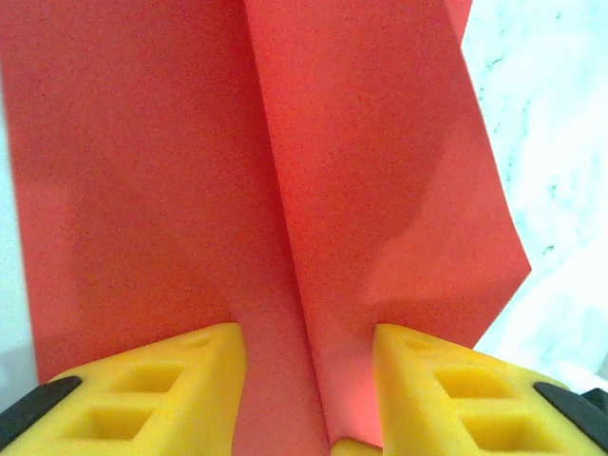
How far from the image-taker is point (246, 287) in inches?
3.37

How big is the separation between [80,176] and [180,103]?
0.021 meters

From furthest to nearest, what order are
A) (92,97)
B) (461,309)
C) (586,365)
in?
(586,365) → (461,309) → (92,97)

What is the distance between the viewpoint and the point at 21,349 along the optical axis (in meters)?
0.063

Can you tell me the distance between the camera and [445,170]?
9.2 centimetres

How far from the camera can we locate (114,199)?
0.213ft

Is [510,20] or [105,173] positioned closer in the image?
[105,173]

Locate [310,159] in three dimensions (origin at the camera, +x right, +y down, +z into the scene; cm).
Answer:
(0.2, -1.5, 8.1)

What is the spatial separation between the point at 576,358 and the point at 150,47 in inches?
18.31

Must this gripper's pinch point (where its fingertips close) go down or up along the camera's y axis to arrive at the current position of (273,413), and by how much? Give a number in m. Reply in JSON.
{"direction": "down", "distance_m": 0.023}

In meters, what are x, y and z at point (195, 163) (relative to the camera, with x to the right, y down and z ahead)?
(-0.021, -0.012, 0.072)

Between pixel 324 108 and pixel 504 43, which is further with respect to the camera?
pixel 504 43

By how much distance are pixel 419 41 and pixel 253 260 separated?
6.1 centimetres

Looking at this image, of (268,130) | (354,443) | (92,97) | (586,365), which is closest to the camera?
(92,97)

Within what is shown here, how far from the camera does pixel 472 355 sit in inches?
2.82

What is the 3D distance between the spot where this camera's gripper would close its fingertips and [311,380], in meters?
0.020

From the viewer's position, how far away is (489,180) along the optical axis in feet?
0.317

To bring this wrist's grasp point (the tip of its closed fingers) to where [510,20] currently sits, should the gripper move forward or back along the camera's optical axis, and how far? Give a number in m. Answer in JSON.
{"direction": "forward", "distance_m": 0.022}

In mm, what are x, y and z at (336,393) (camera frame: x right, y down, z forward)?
(10, 50, 110)

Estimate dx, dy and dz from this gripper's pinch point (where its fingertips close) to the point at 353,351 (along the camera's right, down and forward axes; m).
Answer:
(0.013, 0.005, 0.007)

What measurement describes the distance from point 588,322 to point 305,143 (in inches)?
15.86

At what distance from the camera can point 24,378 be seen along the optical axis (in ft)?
0.214

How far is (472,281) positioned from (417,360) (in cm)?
4.1

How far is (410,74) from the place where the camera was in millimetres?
82

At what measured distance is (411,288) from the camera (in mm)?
97

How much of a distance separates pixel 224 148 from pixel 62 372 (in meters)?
0.051
